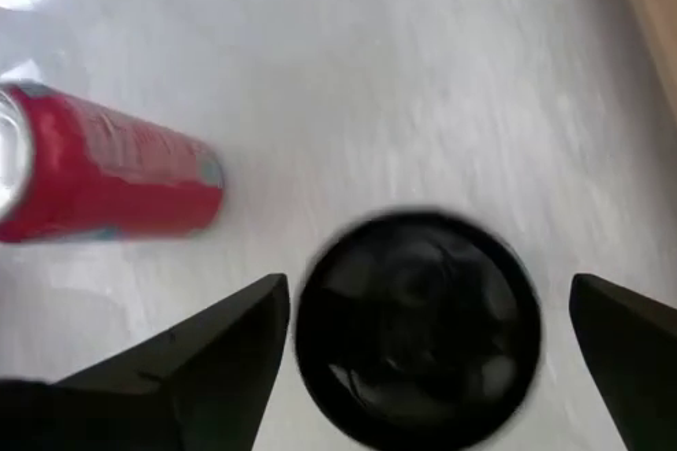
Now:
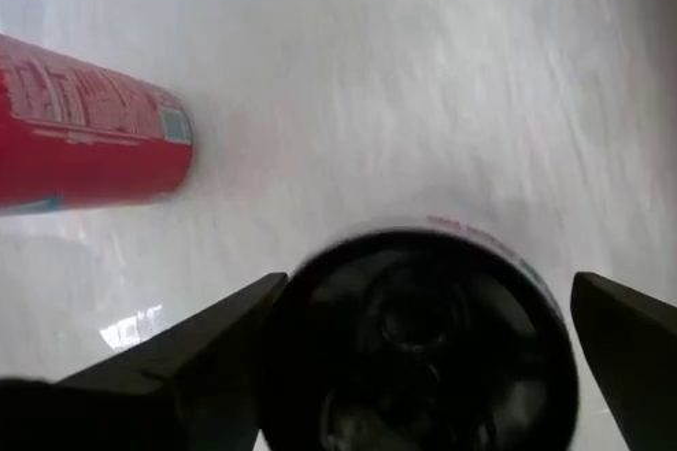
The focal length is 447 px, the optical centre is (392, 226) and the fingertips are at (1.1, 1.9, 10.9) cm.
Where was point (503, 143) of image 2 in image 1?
[495, 177]
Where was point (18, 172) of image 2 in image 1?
[88, 204]
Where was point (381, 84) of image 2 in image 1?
[387, 134]
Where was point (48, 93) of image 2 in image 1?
[113, 142]
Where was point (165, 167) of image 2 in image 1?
[198, 206]
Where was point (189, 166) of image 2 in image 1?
[219, 206]
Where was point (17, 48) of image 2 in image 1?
[92, 107]
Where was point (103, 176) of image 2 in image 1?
[150, 211]
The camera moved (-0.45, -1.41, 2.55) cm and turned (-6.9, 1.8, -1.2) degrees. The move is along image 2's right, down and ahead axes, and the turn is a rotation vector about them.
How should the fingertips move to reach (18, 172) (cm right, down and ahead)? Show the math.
Match in image 1: (88, 204)
Lens distortion: small
With the camera's turn undone = (88, 204) rotated by (6.9, -1.8, 1.2) degrees = (64, 142)
Parallax in x = 64 - 18 = 46 px
Pixels from centre = 64 - 392 = -328 px
Depth = (focal length * move right - pixels from centre * move ahead) / parallax = (447 * (-0.45) - (-328) * 2.55) / 46 = (-201.15 - (-836.4)) / 46 = 635.25 / 46 = 13.8 cm
Right of the camera ≈ -11.7 cm
Down from the camera ≈ -1.7 cm
From the fingertips = (right, down, depth) - fingertips = (-11.7, -1.7, 13.8) - (1.1, 1.9, 10.9) = (-12.8, -3.6, 2.9) cm
Between the fingers? no
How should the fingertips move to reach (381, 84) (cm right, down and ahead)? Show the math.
Match in image 1: (387, 134)
Lens distortion: small
With the camera's turn undone = (387, 134) rotated by (6.9, -1.8, 1.2) degrees = (375, 76)
Parallax in y = 76 - 84 = -8 px, too small to triangulate
Depth ≈ 22.4 cm
Right of the camera = (x - centre x) * depth / focal length = (381 - 392) * 22.4 / 447 = -0.6 cm
Down from the camera = (y - centre y) * depth / focal length = (84 - 226) * 22.4 / 447 = -7.1 cm
From the fingertips = (right, down, depth) - fingertips = (-0.6, -7.1, 22.4) - (1.1, 1.9, 10.9) = (-1.7, -9.0, 11.5) cm
Between the fingers? no
